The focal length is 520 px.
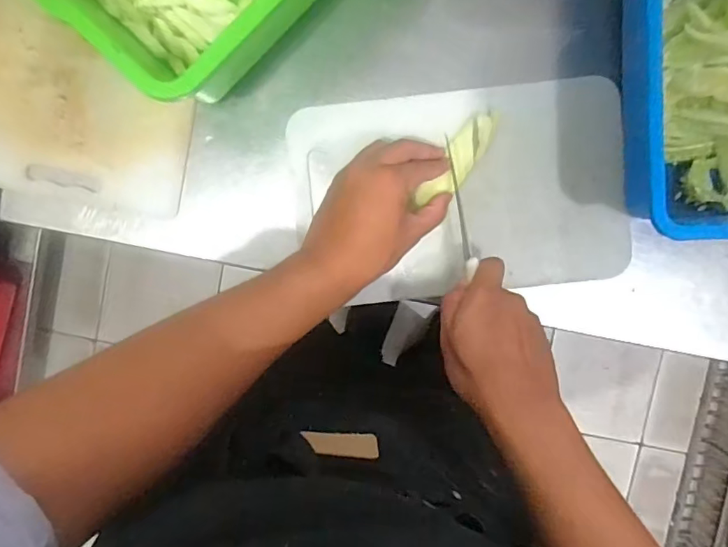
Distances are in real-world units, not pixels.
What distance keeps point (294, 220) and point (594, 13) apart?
34.6 cm

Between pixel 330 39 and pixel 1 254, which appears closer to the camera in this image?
pixel 330 39

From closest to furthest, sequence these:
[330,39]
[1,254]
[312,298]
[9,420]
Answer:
[9,420] → [312,298] → [330,39] → [1,254]

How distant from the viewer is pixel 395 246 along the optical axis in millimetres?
443

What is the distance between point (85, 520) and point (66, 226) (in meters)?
0.335

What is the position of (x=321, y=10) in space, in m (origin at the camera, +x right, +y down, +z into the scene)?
(-0.041, -0.250, 0.492)

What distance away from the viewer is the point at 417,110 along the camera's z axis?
1.665 ft

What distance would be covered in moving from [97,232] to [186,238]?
9.4 centimetres

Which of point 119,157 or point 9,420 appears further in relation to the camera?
point 119,157

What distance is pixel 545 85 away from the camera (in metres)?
0.500

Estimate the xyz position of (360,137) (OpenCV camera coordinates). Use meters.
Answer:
(-0.004, -0.133, 0.505)

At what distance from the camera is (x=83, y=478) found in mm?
286

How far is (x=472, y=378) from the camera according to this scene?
0.404 meters

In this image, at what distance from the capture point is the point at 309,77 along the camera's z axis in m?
0.500

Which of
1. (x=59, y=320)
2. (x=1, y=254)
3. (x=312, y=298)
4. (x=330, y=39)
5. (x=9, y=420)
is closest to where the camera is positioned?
(x=9, y=420)

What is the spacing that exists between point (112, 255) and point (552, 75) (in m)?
1.218

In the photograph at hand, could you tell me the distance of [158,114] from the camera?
504 millimetres

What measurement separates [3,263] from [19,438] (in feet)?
3.600

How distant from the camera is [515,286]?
515 millimetres

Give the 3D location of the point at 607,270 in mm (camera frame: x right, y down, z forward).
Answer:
(243, -3, 515)

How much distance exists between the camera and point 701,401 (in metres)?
1.403

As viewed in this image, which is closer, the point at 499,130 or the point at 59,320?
the point at 499,130

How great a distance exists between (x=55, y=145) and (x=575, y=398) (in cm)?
132.2
